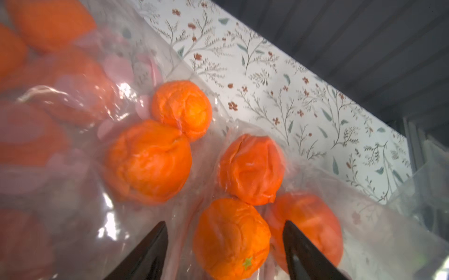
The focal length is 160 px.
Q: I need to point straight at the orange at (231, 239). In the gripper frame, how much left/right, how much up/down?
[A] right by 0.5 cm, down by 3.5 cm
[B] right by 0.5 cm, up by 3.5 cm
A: [A]
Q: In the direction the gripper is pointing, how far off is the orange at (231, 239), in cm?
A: 1.6 cm
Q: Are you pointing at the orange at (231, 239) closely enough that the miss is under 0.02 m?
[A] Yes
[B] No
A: [B]
